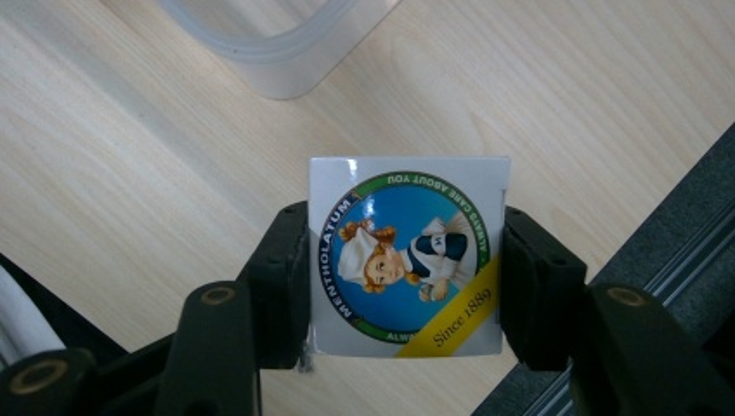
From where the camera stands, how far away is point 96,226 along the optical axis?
0.742 feet

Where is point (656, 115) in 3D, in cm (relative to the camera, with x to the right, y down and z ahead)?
(20.1, -6.4, 25.9)

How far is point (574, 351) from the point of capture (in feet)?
0.239

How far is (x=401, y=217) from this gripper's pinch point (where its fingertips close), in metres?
0.027

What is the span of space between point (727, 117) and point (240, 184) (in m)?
0.338

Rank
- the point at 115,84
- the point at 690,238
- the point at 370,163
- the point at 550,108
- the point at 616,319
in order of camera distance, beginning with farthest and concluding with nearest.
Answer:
the point at 690,238 → the point at 550,108 → the point at 115,84 → the point at 370,163 → the point at 616,319

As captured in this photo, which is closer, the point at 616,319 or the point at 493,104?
the point at 616,319

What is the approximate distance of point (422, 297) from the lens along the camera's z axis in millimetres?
87

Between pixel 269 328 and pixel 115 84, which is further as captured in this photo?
pixel 115 84

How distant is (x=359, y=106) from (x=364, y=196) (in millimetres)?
165

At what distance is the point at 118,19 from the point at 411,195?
23.2cm

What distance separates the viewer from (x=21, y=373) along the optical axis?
5.3 cm

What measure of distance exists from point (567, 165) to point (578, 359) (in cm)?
21.6

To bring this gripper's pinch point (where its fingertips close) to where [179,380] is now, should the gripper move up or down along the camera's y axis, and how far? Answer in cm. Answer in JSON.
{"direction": "down", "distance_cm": 1.7}

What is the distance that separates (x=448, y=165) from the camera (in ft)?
0.279

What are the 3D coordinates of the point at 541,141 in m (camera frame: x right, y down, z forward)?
(0.117, -0.045, 0.252)

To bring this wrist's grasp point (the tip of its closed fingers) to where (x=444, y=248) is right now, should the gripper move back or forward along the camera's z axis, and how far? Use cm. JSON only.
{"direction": "back", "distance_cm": 2.6}

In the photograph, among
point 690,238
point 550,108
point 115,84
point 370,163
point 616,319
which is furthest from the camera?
point 690,238

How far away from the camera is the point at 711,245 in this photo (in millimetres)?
1012

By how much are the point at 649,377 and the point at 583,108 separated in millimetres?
248

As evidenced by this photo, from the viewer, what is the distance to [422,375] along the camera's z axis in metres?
0.253

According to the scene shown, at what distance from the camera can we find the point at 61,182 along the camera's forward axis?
22.3cm

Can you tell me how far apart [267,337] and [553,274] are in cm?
5.7

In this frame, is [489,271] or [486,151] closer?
[489,271]

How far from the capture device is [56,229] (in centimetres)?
22.4

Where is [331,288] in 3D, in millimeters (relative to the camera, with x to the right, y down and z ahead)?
(-8, 19, 88)

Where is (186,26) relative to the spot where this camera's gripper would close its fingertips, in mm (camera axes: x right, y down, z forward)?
(-73, -71, 21)
